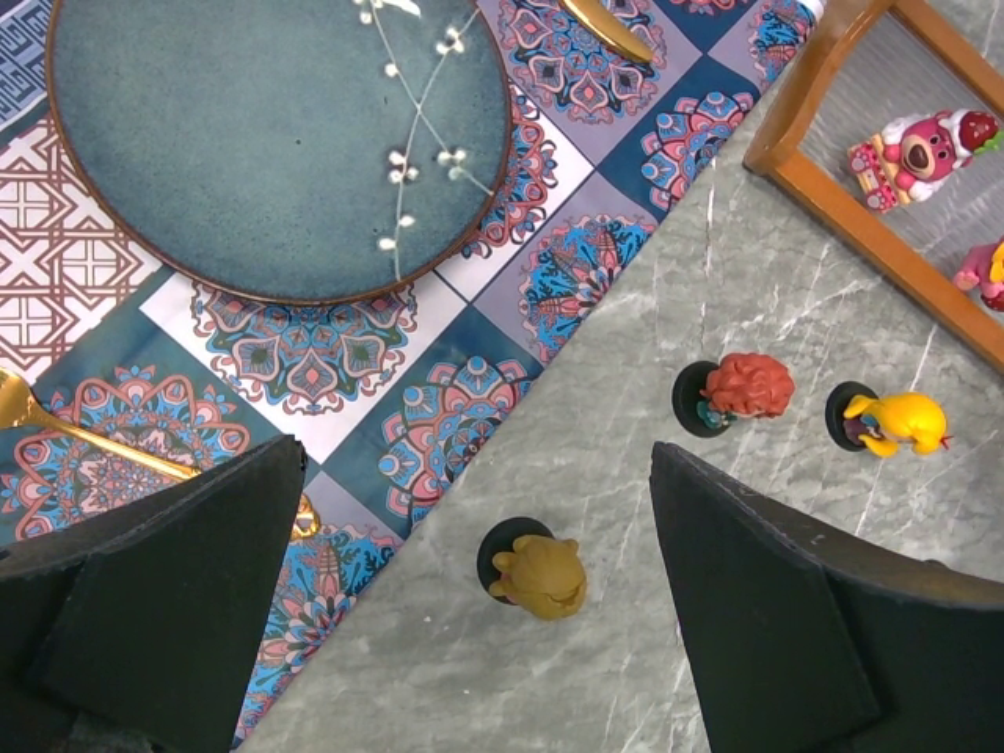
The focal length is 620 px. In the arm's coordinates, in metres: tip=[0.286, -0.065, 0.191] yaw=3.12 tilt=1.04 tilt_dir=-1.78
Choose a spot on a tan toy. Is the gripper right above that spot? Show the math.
Tan toy: at (531, 571)
Where the gripper would land: (386, 455)
Gap right in the picture ≈ 0.064 m
Gap up in the picture ≈ -0.053 m
Picture right, in the arm's axes = (cos(yaw), sin(yaw)) = (cos(3.12), sin(3.12)) = (-1.000, 0.022)
Picture up, in the arm's axes = (-sin(yaw), cos(yaw)) = (-0.022, -1.000)
Move = gap right × picture right + gap up × picture up = 0.064 × (-1.000, 0.022) + (-0.053) × (-0.022, -1.000) = (-0.063, 0.054) m
New position = tip + move = (0.286, -0.065) + (-0.063, 0.054) = (0.223, -0.011) m
Length of the move = √((-0.063)² + 0.054²) = 0.083 m
Lined up (within 0.02 m)? 0.083 ≥ 0.02, so no
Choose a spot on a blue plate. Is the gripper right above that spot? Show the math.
Blue plate: at (248, 134)
Where the gripper would land: (386, 455)
Gap right in the picture ≈ -0.075 m
Gap up in the picture ≈ 0.157 m
Picture right, in the arm's axes = (cos(yaw), sin(yaw)) = (cos(3.12), sin(3.12)) = (-1.000, 0.022)
Picture up, in the arm's axes = (-sin(yaw), cos(yaw)) = (-0.022, -1.000)
Move = gap right × picture right + gap up × picture up = -0.075 × (-1.000, 0.022) + 0.157 × (-0.022, -1.000) = (0.072, -0.159) m
New position = tip + move = (0.286, -0.065) + (0.072, -0.159) = (0.358, -0.224) m
Length of the move = √(0.072² + (-0.159)²) = 0.175 m
Lined up (within 0.02 m)? 0.175 ≥ 0.02, so no
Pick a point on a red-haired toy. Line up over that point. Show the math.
Red-haired toy: at (750, 385)
Where the gripper would land: (386, 455)
Gap right in the picture ≈ 0.184 m
Gap up in the picture ≈ 0.041 m
Picture right, in the arm's axes = (cos(yaw), sin(yaw)) = (cos(3.12), sin(3.12)) = (-1.000, 0.022)
Picture up, in the arm's axes = (-sin(yaw), cos(yaw)) = (-0.022, -1.000)
Move = gap right × picture right + gap up × picture up = 0.184 × (-1.000, 0.022) + 0.041 × (-0.022, -1.000) = (-0.185, -0.037) m
New position = tip + move = (0.286, -0.065) + (-0.185, -0.037) = (0.101, -0.102) m
Length of the move = √((-0.185)² + (-0.037)²) = 0.189 m
Lined up already (within 0.02 m)? 0.189 ≥ 0.02, so no
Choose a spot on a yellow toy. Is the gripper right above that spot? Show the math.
Yellow toy: at (863, 419)
Where the gripper would land: (386, 455)
Gap right in the picture ≈ 0.293 m
Gap up in the picture ≈ 0.027 m
Picture right, in the arm's axes = (cos(yaw), sin(yaw)) = (cos(3.12), sin(3.12)) = (-1.000, 0.022)
Picture up, in the arm's axes = (-sin(yaw), cos(yaw)) = (-0.022, -1.000)
Move = gap right × picture right + gap up × picture up = 0.293 × (-1.000, 0.022) + 0.027 × (-0.022, -1.000) = (-0.294, -0.021) m
New position = tip + move = (0.286, -0.065) + (-0.294, -0.021) = (-0.008, -0.086) m
Length of the move = √((-0.294)² + (-0.021)²) = 0.295 m
Lined up (within 0.02 m)? 0.295 ≥ 0.02, so no
